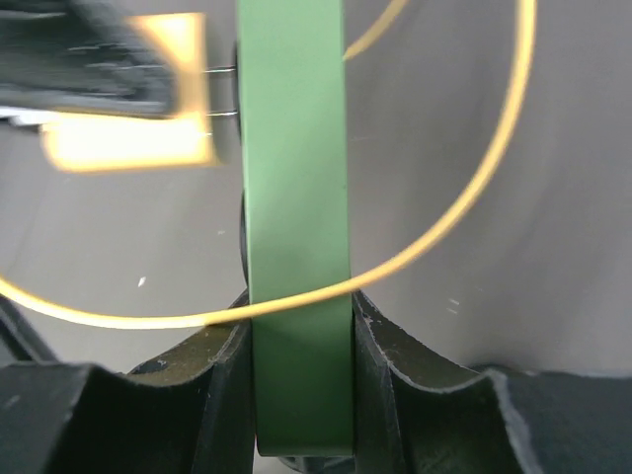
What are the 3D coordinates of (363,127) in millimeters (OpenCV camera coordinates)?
(31, -72, 247)

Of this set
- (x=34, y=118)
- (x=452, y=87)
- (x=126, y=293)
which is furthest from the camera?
(x=126, y=293)

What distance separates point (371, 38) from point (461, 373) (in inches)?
9.24

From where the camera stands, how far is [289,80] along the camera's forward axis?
10.8 cm

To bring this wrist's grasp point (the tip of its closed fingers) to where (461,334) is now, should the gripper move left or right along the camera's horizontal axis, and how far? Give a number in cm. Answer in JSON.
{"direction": "right", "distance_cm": 8.5}

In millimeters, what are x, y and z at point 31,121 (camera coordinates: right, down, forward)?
(-98, -41, 131)

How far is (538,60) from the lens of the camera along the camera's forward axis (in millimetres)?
208

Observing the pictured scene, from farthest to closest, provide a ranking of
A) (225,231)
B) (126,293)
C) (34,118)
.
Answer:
1. (126,293)
2. (225,231)
3. (34,118)

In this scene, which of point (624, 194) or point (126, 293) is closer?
point (624, 194)

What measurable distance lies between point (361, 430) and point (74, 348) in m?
0.34

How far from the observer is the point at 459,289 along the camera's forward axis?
0.713ft

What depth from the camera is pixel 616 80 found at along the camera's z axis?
19.3cm

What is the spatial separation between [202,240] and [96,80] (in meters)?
0.21

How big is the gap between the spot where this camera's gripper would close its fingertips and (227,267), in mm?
149

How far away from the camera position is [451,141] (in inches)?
8.83

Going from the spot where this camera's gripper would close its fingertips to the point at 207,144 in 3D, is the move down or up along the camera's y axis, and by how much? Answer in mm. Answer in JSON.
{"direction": "up", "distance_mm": 47}

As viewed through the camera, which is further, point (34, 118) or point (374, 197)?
point (374, 197)

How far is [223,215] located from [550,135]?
0.705 feet

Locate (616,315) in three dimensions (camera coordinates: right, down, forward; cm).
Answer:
(14.7, 3.7, 18.7)

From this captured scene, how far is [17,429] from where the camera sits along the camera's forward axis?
0.03 m

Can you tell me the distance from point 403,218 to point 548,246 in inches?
3.07

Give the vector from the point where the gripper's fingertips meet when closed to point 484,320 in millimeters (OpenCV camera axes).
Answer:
(96, 24, 62)

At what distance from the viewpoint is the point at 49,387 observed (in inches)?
1.28

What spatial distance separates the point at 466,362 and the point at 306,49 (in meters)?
0.18

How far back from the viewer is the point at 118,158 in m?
0.11

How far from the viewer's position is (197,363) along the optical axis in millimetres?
78

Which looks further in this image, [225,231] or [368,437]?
[225,231]
